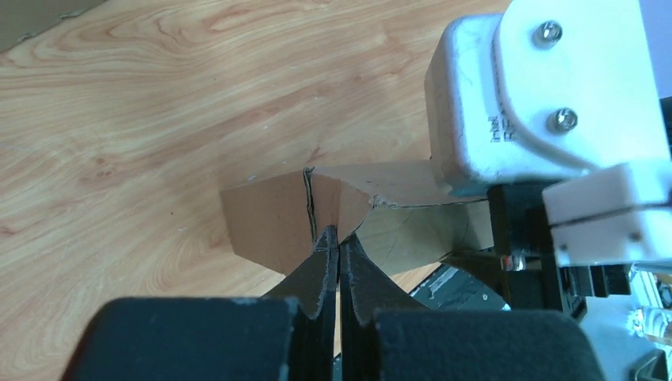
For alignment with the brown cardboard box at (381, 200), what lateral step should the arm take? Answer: Right 15 mm.
